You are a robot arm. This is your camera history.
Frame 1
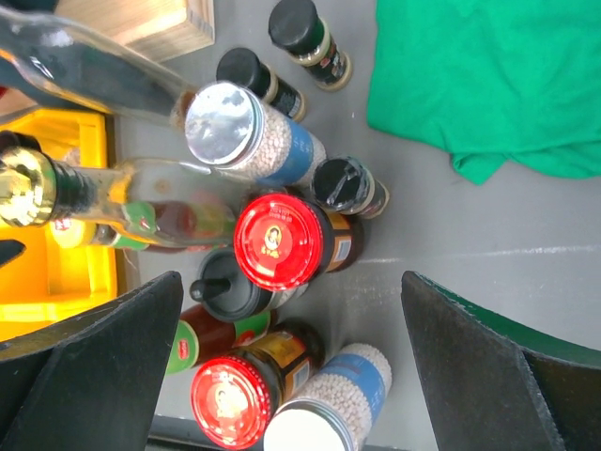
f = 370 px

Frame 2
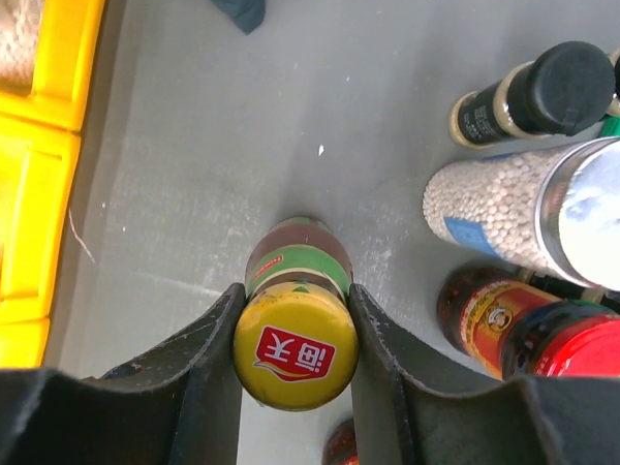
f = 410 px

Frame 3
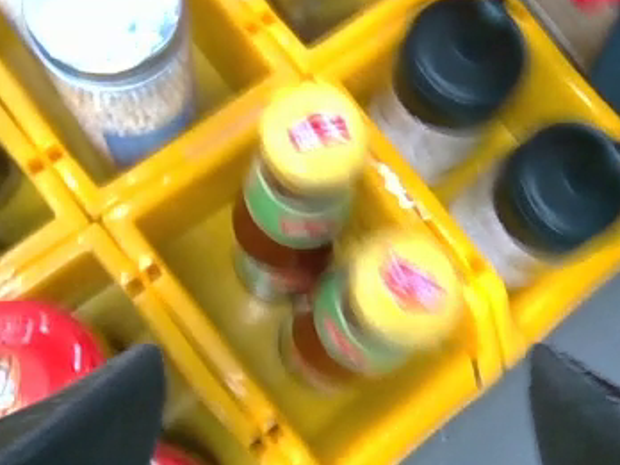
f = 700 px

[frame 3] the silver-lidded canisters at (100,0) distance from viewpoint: 0.263 meters
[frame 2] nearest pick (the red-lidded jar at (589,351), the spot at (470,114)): The red-lidded jar at (589,351)
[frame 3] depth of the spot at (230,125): 0.335 meters
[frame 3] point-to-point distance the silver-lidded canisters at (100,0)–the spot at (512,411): 0.299 meters
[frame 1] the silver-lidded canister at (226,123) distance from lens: 0.248 meters
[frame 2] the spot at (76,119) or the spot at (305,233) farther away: The spot at (76,119)
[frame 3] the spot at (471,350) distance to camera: 0.350 meters
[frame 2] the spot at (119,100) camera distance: 0.274 meters
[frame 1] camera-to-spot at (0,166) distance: 0.153 meters
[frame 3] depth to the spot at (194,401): 0.370 meters
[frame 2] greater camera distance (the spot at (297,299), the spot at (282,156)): The spot at (282,156)
